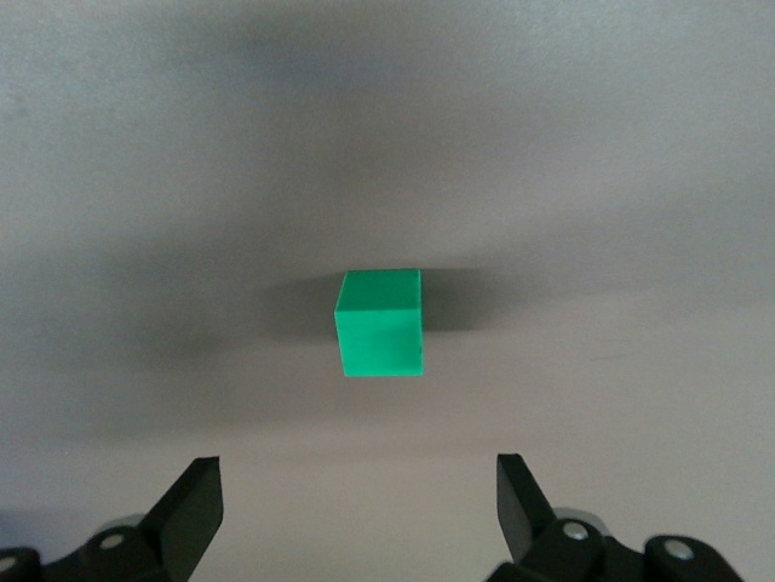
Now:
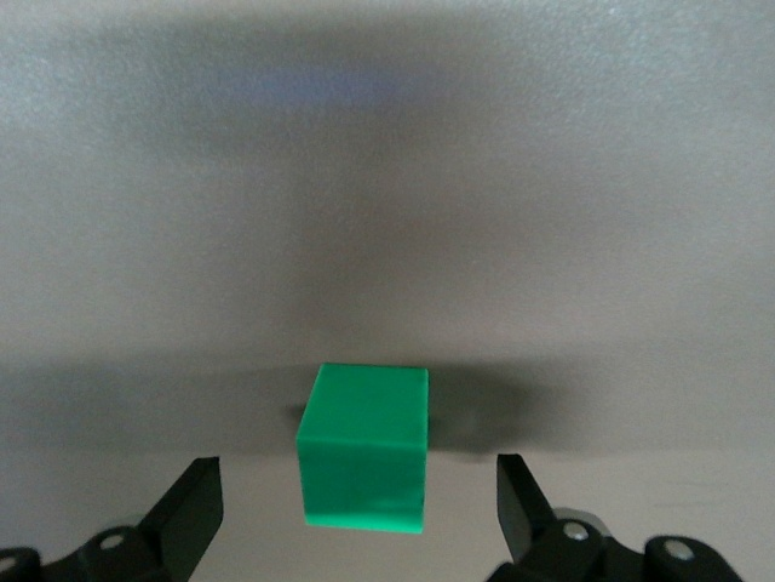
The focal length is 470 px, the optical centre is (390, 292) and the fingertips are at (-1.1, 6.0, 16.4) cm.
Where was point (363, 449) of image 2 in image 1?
[380, 316]
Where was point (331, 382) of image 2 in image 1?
[353, 279]
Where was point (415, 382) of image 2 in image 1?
[412, 277]
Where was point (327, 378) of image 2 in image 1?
[351, 278]
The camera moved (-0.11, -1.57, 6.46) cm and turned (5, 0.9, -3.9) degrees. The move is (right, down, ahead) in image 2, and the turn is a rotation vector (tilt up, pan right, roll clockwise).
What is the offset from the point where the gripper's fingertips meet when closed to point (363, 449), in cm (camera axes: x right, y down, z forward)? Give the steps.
Same point in image 1: (380, 316)
Lens distortion: small
Corrected for the turn = (380, 316) rotated by (-5, -0.9, 3.9) degrees = (369, 356)
Shift in y = 356 - 449 = -93 px
Pixels from centre = 356 - 292 = 64 px
Depth = (focal length * move down - pixels from centre * move ahead) / shift = (470 * (-1.57) - 64 * 6.46) / (-93) = (-737.9 - 413.44) / (-93) = -1151.34 / (-93) = 12.4 cm
Right of the camera = (x - centre x) * depth / focal length = (363 - 390) * 12.4 / 470 = -0.7 cm
Down from the camera = (y - centre y) * depth / focal length = (449 - 292) * 12.4 / 470 = 4.1 cm
Offset = (right, down, depth) - fingertips = (-0.7, 4.1, 12.4) - (-1.1, 6.0, 16.4) = (0.4, -1.9, -4.0) cm
Between the fingers? no
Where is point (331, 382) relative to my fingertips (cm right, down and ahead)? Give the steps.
Same point in image 1: (353, 279)
Lens distortion: small
Corrected for the turn = (353, 279) rotated by (-5, -0.9, 3.9) degrees = (345, 317)
Shift in y = 317 - 382 = -65 px
Pixels from centre = 317 - 292 = 25 px
Depth = (focal length * move down - pixels from centre * move ahead) / shift = (470 * (-1.57) - 25 * 6.46) / (-65) = (-737.9 - 161.5) / (-65) = -899.4 / (-65) = 13.8 cm
Right of the camera = (x - centre x) * depth / focal length = (331 - 390) * 13.8 / 470 = -1.7 cm
Down from the camera = (y - centre y) * depth / focal length = (382 - 292) * 13.8 / 470 = 2.6 cm
Offset = (right, down, depth) - fingertips = (-1.7, 2.6, 13.8) - (-1.1, 6.0, 16.4) = (-0.6, -3.4, -2.6) cm
Between the fingers? no
